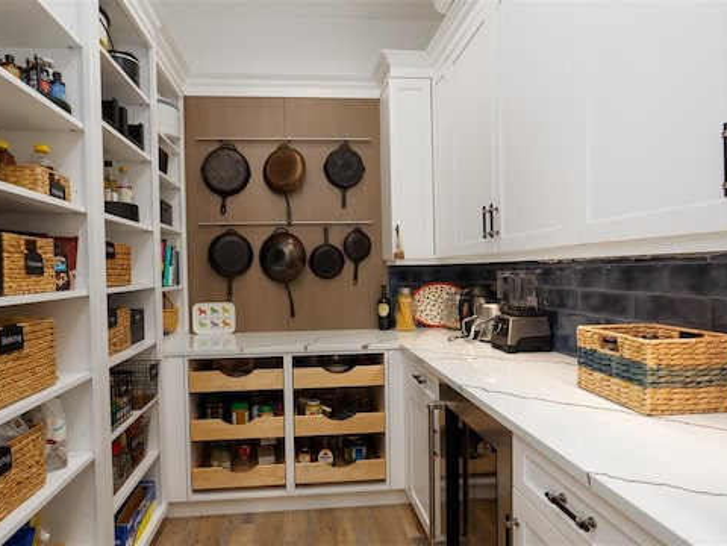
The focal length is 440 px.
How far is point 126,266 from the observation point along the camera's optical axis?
5.79ft

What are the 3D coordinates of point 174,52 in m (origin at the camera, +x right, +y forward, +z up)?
(-1.01, 2.30, 1.18)

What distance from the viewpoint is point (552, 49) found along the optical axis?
4.67 feet

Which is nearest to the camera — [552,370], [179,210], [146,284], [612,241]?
[612,241]

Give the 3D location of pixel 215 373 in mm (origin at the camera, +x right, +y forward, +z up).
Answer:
(-755, 2206, -513)

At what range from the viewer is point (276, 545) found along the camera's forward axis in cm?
203

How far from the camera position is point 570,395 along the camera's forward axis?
1336 mm

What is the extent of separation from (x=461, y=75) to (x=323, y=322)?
1.59 metres

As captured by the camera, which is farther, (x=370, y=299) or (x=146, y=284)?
(x=370, y=299)

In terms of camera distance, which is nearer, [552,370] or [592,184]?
[592,184]

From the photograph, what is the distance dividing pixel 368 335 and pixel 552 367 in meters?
1.11

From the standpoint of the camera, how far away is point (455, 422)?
1.66m

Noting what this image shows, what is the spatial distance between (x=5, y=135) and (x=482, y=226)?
5.89ft

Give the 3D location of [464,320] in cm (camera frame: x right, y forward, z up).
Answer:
(54, 244, -26)

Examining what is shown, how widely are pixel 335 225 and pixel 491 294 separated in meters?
1.03

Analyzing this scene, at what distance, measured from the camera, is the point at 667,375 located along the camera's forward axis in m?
1.14

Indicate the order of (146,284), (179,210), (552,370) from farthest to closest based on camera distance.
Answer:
(179,210), (146,284), (552,370)

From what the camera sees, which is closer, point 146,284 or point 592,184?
point 592,184

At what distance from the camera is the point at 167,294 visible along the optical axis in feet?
8.15

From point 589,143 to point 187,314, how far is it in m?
2.23

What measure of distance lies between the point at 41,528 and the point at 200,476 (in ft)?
2.93

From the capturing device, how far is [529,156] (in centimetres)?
158

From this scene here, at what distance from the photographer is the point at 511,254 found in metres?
1.79
